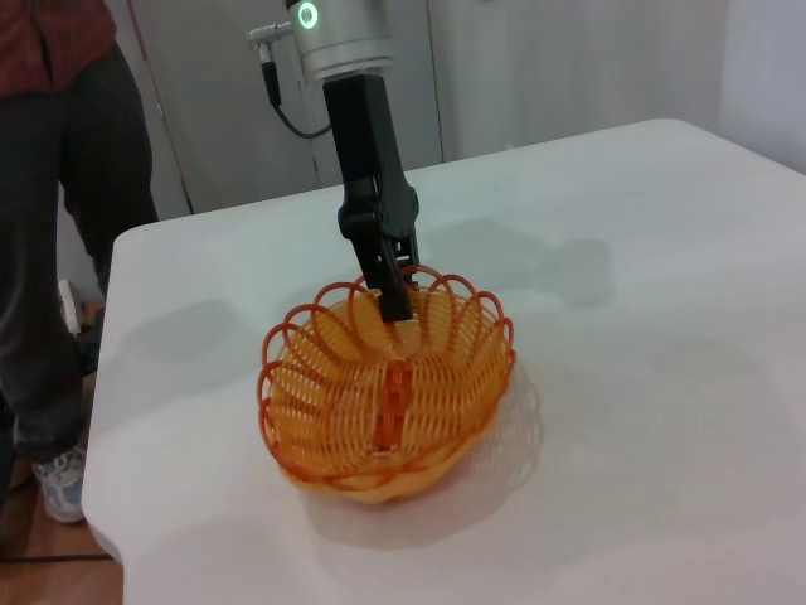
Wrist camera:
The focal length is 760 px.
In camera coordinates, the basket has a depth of 423 mm.
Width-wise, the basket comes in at 141 mm.
